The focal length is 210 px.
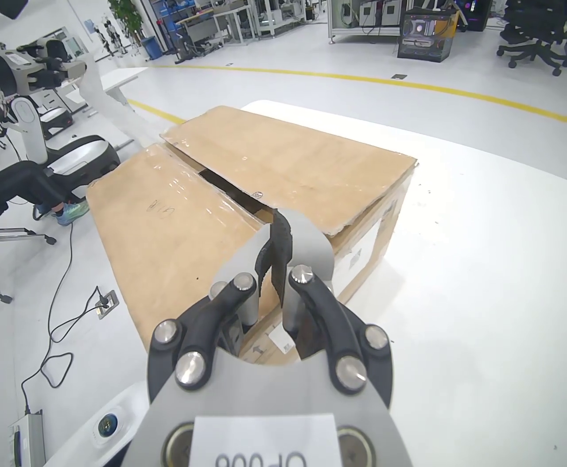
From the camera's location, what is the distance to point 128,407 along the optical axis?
484mm

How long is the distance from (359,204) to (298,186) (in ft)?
0.175

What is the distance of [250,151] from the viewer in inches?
9.26

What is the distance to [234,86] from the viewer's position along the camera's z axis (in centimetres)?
263.8

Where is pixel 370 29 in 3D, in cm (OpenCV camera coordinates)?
(119.0, -248.4, 250.9)

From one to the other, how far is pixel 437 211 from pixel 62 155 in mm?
2366

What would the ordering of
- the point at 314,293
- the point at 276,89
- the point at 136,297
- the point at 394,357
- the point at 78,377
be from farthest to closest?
the point at 276,89, the point at 78,377, the point at 394,357, the point at 136,297, the point at 314,293

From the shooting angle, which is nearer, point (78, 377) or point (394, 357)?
point (394, 357)

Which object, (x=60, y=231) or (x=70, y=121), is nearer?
(x=60, y=231)

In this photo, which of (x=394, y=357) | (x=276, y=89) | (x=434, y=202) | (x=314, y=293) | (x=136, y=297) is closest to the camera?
(x=314, y=293)

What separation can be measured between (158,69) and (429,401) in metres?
5.915

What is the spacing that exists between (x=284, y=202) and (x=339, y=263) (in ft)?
0.215

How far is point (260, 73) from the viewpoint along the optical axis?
2746 mm

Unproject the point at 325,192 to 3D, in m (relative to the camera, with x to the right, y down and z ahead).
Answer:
(0.039, -0.027, 0.173)

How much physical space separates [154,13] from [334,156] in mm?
6990

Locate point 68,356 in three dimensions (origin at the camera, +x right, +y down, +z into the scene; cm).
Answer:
(-101.2, 64.1, 94.3)

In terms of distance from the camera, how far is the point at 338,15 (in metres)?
2.680

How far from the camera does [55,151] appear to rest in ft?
5.160

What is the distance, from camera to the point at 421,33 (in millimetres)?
1968

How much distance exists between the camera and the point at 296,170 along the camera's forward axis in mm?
199

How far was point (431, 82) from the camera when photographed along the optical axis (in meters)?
1.767

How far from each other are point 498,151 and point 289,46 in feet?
11.302
